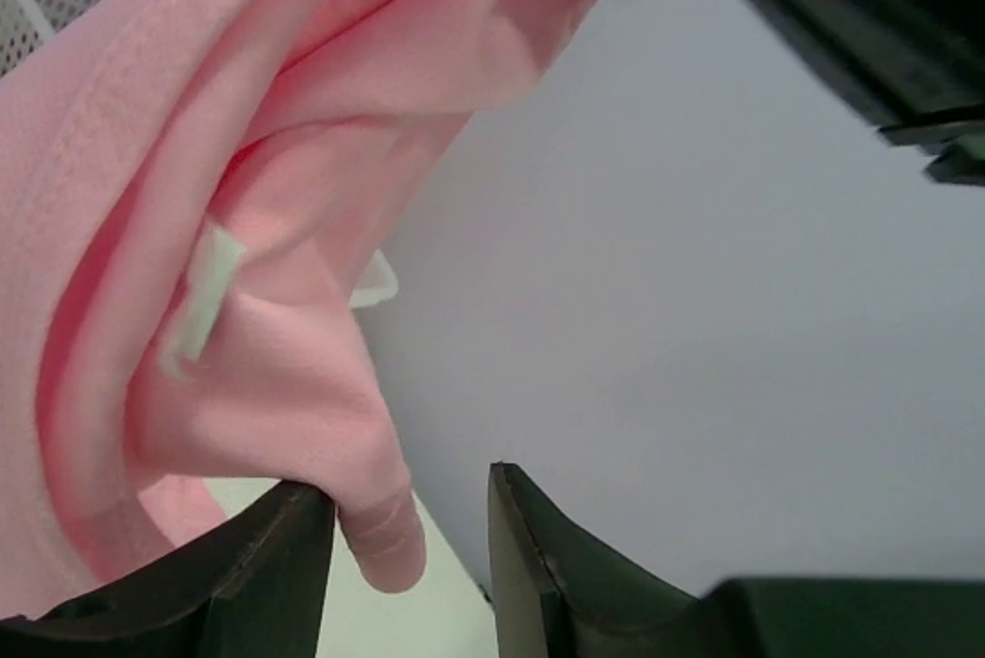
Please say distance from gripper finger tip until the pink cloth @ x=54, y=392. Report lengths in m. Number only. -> 0.07
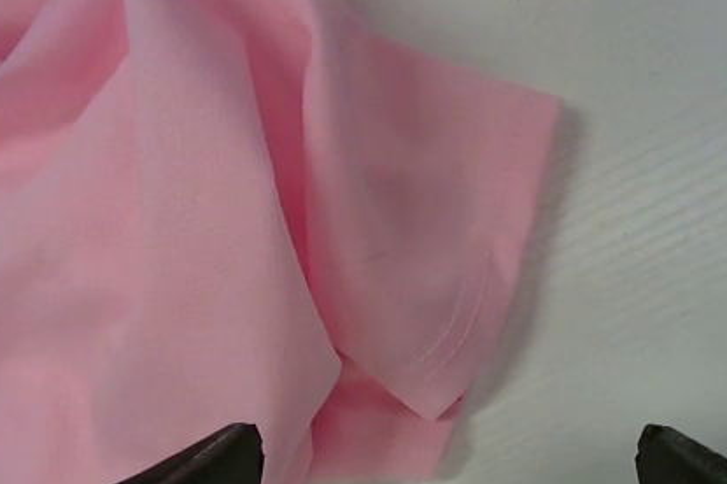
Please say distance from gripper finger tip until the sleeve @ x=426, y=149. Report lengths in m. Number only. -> 0.11
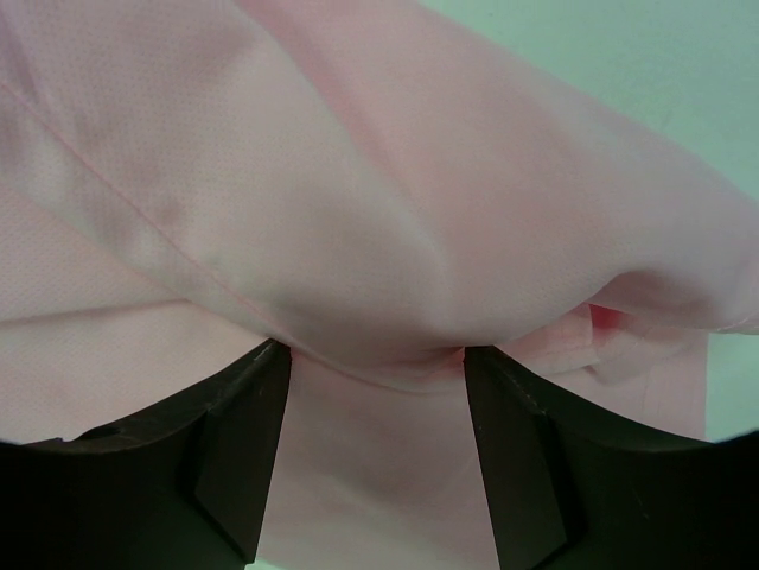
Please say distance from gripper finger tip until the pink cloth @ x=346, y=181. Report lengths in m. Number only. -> 0.06
